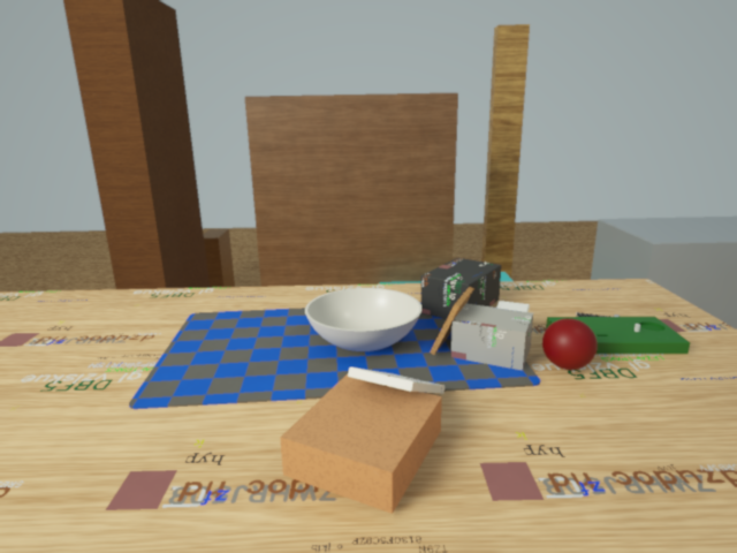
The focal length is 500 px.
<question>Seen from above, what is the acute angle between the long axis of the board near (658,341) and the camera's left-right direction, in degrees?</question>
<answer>2°</answer>
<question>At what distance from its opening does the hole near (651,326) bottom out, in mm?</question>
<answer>4 millimetres</answer>
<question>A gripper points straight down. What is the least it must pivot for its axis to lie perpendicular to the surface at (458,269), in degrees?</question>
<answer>0°</answer>
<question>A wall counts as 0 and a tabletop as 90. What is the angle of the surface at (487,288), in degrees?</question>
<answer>0°</answer>
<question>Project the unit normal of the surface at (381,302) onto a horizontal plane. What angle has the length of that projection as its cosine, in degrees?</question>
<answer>31°</answer>
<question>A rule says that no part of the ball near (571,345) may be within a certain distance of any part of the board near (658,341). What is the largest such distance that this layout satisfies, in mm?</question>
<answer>7 millimetres</answer>
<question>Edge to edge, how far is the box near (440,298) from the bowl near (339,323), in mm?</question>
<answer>47 millimetres</answer>
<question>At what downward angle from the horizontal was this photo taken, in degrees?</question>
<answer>18°</answer>
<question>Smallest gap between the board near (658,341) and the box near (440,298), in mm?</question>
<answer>88 millimetres</answer>
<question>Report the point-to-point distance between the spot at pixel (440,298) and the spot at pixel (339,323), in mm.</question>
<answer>144 millimetres</answer>
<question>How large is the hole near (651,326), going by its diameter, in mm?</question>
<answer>29 millimetres</answer>
